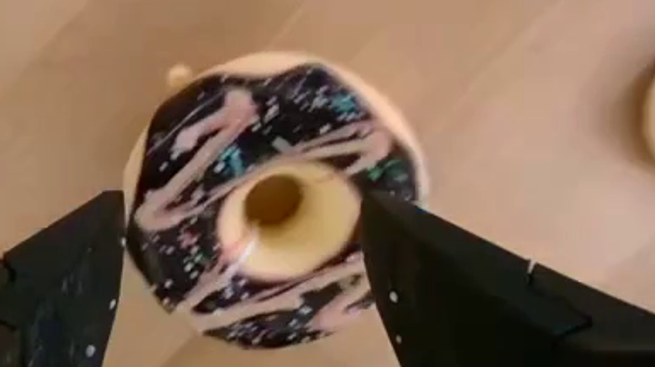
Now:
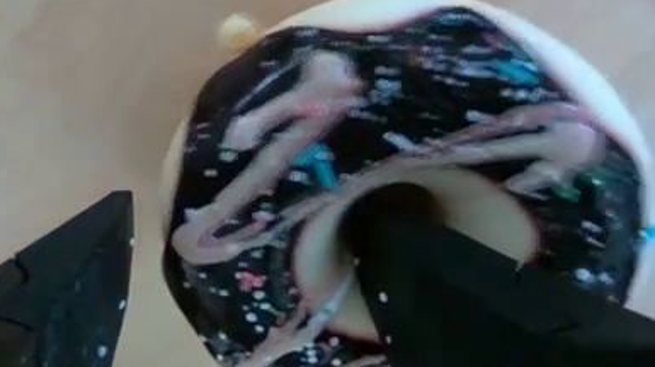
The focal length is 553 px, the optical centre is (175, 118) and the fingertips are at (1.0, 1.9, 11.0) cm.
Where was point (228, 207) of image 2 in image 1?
[175, 190]
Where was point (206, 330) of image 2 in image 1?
[156, 280]
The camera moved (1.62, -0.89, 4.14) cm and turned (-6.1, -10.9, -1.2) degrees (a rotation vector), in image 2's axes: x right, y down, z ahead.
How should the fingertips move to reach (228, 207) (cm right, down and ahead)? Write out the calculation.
In image 1: (175, 190)
Lens distortion: small
Without the rotation = (175, 190) rotated by (6.1, 10.9, 1.2) degrees = (280, 132)
Shift in y = 132 − 207 = -75 px
Pixels from centre = 132 − 118 = 14 px
Depth = (focal length × move down − pixels from centre × move ahead) ÷ shift = (553 × (-0.89) − 14 × 4.14) ÷ (-75) = (-492.17 − 57.96) ÷ (-75) = -550.13 ÷ (-75) = 7.3 cm
Right of the camera = (x − centre x) × depth ÷ focal length = (228 − 175) × 7.3 ÷ 553 = 0.7 cm
Down from the camera = (y − centre y) × depth ÷ focal length = (207 − 118) × 7.3 ÷ 553 = 1.2 cm
From the fingertips = (right, down, depth) − fingertips = (0.7, 1.2, 7.3) − (1.0, 1.9, 11.0) = (-0.3, -0.7, -3.7) cm
If I closed now, would that point be between the fingertips? no
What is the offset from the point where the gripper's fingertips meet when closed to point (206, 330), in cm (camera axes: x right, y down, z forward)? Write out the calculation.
In image 1: (156, 280)
Lens distortion: small
Without the rotation = (156, 280) rotated by (6.1, 10.9, 1.2) degrees = (258, 220)
Shift in y = 220 − 330 = -110 px
Pixels from centre = 220 − 118 = 102 px
Depth = (focal length × move down − pixels from centre × move ahead) ÷ shift = (553 × (-0.89) − 102 × 4.14) ÷ (-110) = (-492.17 − 422.28) ÷ (-110) = -914.45 ÷ (-110) = 8.3 cm
Right of the camera = (x − centre x) × depth ÷ focal length = (206 − 175) × 8.3 ÷ 553 = 0.5 cm
Down from the camera = (y − centre y) × depth ÷ focal length = (330 − 118) × 8.3 ÷ 553 = 3.2 cm
From the fingertips = (right, down, depth) − fingertips = (0.5, 3.2, 8.3) − (1.0, 1.9, 11.0) = (-0.5, 1.3, -2.7) cm
If I closed now, would that point be between the fingertips? maybe
